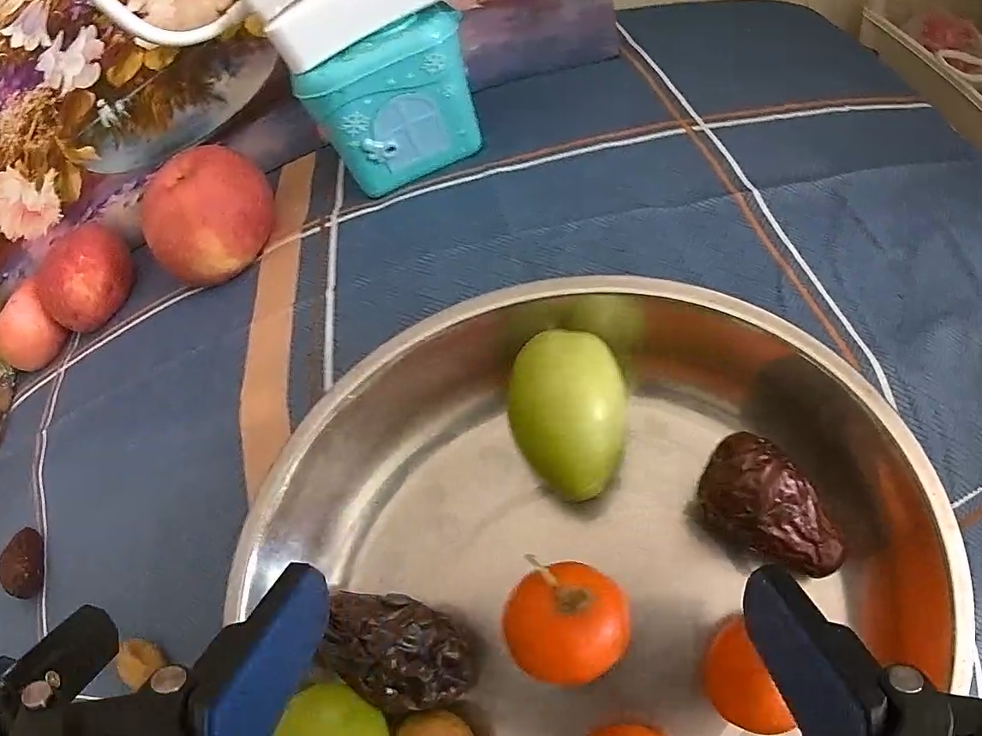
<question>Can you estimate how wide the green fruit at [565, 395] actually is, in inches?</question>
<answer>1.4 in.</answer>
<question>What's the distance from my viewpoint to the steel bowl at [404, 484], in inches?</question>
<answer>7.0 in.</answer>
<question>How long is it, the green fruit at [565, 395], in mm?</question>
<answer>50 mm.</answer>
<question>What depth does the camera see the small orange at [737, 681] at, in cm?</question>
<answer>11.7 cm.</answer>
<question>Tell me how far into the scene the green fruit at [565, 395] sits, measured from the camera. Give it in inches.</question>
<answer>5.9 in.</answer>
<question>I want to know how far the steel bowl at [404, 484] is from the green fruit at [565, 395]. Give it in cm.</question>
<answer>6.8 cm.</answer>
